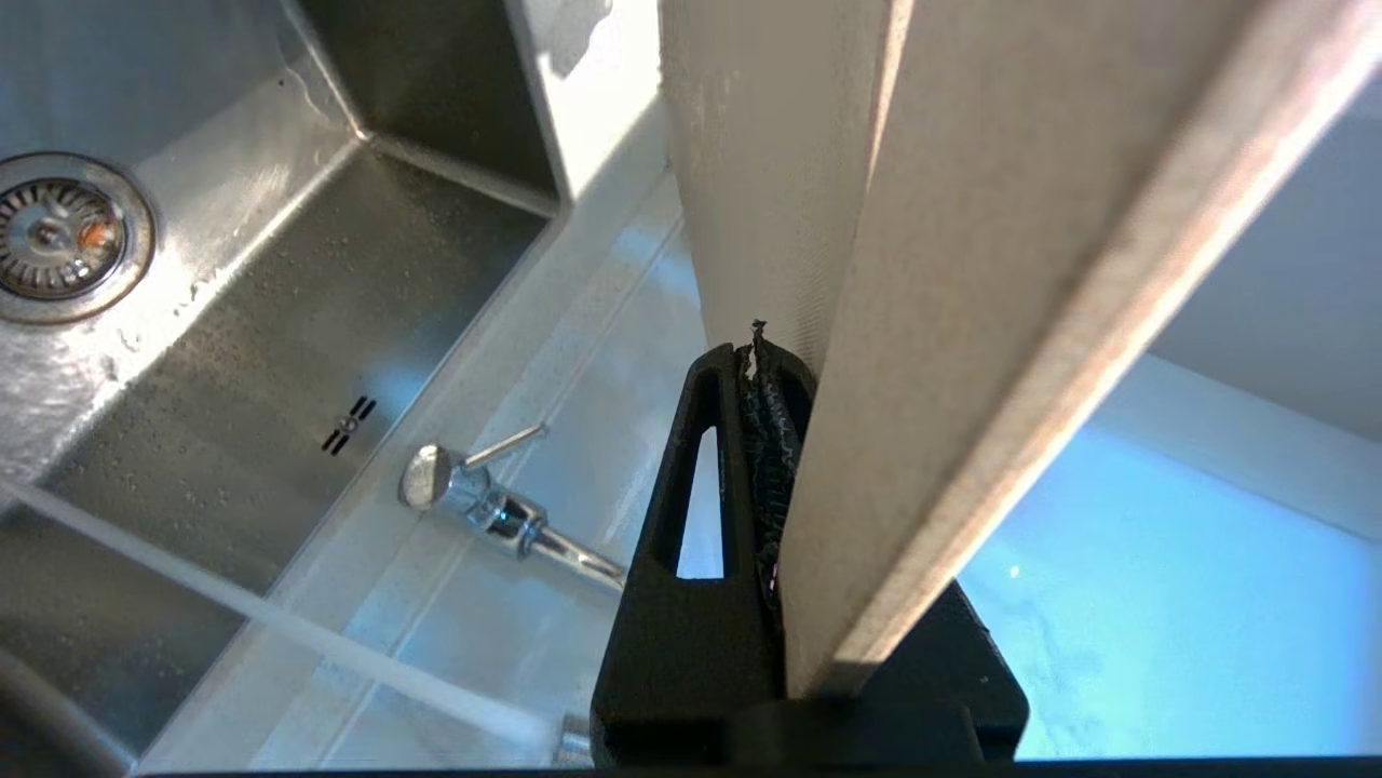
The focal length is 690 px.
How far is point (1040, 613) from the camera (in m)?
0.56
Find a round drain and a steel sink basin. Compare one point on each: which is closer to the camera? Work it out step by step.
Round drain: at (73, 212), depth ≈ 45.4 cm
Steel sink basin: at (319, 133), depth ≈ 59.4 cm
Comparison: 45.4 < 59.4
Closer: round drain
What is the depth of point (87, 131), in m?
0.44
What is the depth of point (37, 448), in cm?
48.7
